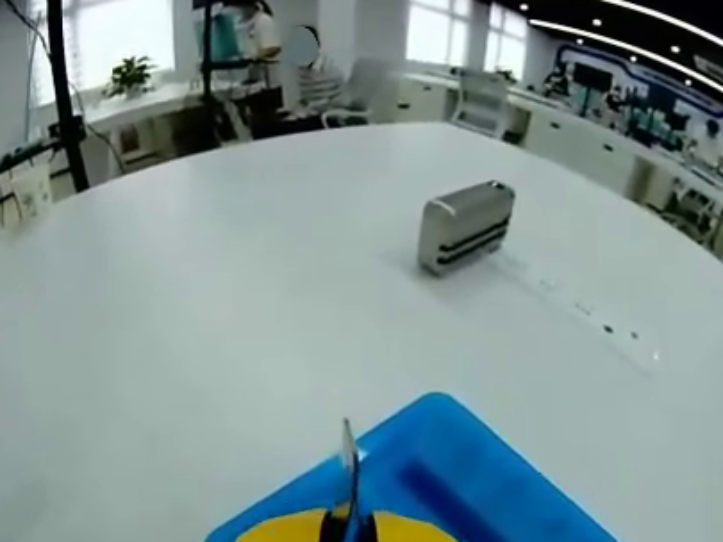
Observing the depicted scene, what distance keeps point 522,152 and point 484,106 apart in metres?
1.981

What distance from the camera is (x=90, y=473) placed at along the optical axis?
148 millimetres

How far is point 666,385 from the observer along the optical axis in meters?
0.235

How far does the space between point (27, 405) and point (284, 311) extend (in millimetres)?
212

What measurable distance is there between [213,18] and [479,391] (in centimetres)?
177.2

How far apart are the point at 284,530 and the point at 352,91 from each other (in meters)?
2.400

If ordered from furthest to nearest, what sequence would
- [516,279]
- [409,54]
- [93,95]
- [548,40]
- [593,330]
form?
[548,40]
[409,54]
[93,95]
[516,279]
[593,330]

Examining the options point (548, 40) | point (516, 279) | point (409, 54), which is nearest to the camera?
point (516, 279)

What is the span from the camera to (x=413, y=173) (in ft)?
1.870

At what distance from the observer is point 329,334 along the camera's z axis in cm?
26.1

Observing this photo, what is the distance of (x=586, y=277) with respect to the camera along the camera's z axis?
1.191 ft

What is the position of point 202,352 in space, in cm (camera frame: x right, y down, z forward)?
(-10.8, 5.3, 23.6)

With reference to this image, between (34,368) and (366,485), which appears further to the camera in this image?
(34,368)

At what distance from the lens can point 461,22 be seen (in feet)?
16.286

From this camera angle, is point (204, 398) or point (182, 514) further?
point (204, 398)

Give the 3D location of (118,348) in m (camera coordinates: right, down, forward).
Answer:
(-0.177, 0.051, 0.230)

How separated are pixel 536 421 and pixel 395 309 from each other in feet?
0.440

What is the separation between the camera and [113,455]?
0.161 m

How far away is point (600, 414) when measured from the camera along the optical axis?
0.694 ft

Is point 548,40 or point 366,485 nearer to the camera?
point 366,485

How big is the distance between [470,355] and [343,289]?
4.46 inches

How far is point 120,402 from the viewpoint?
193 mm

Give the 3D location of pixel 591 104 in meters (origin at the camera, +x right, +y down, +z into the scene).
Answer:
(3.091, -2.387, 4.082)
